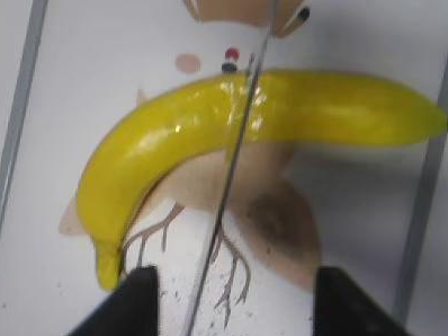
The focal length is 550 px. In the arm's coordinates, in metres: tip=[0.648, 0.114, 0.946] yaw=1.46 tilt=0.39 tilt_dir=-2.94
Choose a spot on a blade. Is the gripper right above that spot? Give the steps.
Blade: at (218, 205)
Spot straight below the gripper: (269, 229)
Error right in the picture ≈ -0.026 m
Error up in the picture ≈ 0.011 m
Picture right, in the arm's axes = (cos(yaw), sin(yaw)) = (cos(1.46), sin(1.46)) = (0.111, 0.994)
Picture up, in the arm's axes = (-sin(yaw), cos(yaw)) = (-0.994, 0.111)
Move = error right × picture right + error up × picture up = -0.026 × (0.111, 0.994) + 0.011 × (-0.994, 0.111) = (-0.014, -0.025) m
Target = tip + move = (0.648, 0.114) + (-0.014, -0.025) = (0.634, 0.089) m
Distance to move = √((-0.014)² + (-0.025)²) = 0.029 m
Lined up (within 0.02 m)? 0.029 ≥ 0.02, so no
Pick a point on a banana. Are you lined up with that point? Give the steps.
Banana: at (336, 112)
Spot straight below the gripper: (269, 229)
Error right in the picture ≈ 0.031 m
Error up in the picture ≈ 0.057 m
Picture right, in the arm's axes = (cos(yaw), sin(yaw)) = (cos(1.46), sin(1.46)) = (0.111, 0.994)
Picture up, in the arm's axes = (-sin(yaw), cos(yaw)) = (-0.994, 0.111)
Move = error right × picture right + error up × picture up = 0.031 × (0.111, 0.994) + 0.057 × (-0.994, 0.111) = (-0.053, 0.037) m
Target = tip + move = (0.648, 0.114) + (-0.053, 0.037) = (0.595, 0.151) m
Distance to move = √((-0.053)² + 0.037²) = 0.065 m
Lined up (within 0.02 m)? 0.065 ≥ 0.02, so no
